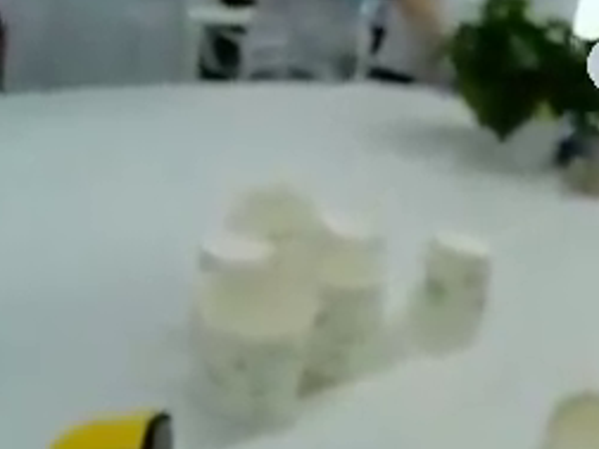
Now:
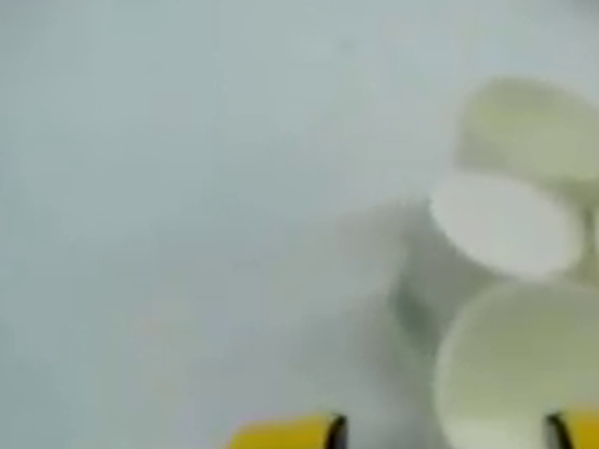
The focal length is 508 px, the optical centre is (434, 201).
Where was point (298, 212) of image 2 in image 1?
[153, 282]
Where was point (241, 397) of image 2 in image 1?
[119, 366]
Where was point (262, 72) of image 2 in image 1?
[132, 210]
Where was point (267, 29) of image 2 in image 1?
[134, 183]
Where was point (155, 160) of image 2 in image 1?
[68, 259]
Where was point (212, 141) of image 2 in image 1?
[102, 248]
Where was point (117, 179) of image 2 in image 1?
[46, 269]
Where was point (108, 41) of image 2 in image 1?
[28, 191]
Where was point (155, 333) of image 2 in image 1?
[72, 339]
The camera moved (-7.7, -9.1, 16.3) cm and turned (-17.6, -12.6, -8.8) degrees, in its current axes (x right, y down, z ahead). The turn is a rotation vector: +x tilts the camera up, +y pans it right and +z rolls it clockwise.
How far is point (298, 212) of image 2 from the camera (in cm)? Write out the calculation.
In image 1: (153, 282)
Lens distortion: too large to triangulate
Depth ≈ 25.8 cm
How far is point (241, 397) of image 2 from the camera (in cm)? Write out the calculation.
In image 1: (119, 366)
Lens distortion: too large to triangulate
Depth ≈ 18.0 cm
